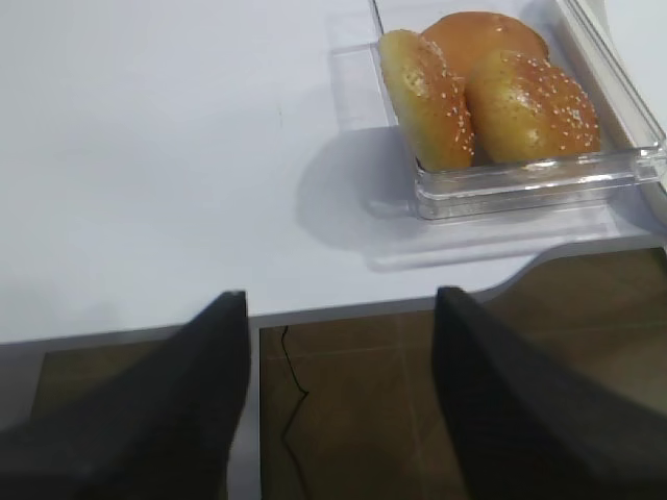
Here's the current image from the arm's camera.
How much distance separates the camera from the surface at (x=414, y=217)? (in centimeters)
Maybe 30.9 centimeters.
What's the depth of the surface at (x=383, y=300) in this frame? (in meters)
The camera is 0.284 meters from the surface at (x=383, y=300).
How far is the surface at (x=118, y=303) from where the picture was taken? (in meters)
Approximately 0.292 meters.
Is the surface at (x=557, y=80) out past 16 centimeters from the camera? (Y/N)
Y
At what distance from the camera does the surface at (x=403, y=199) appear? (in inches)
12.4 inches from the camera.
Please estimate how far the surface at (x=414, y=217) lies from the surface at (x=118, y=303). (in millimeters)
About 179 millimeters.
